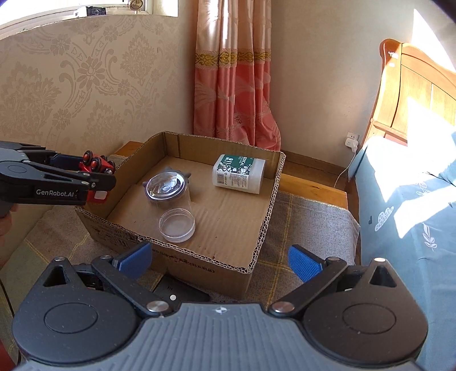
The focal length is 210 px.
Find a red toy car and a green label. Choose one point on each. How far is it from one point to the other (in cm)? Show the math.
Red toy car: pixel (95, 165), depth ≈ 20.2 cm
Green label: pixel (239, 174), depth ≈ 34.1 cm
Offset across the image ≈ 16.7 cm
Depth offset = 34.1 − 20.2 = 13.9 cm
Total distance = √(offset across the image² + depth offset²) = √(16.7² + 13.9²) = 21.7 cm
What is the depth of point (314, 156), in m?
1.374
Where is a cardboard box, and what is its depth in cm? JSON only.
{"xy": [268, 217], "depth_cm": 24.5}
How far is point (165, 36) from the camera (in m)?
0.521
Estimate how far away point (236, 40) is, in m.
0.653
